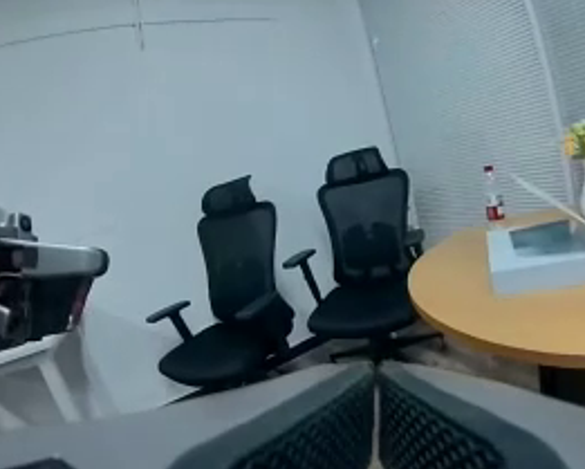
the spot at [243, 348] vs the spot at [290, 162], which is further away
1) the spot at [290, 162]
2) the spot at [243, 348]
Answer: 1
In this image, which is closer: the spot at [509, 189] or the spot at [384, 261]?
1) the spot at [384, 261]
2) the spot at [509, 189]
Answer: 2
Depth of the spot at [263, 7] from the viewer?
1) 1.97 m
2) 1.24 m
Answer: 1
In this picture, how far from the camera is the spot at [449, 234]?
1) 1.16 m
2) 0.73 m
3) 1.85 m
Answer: 3
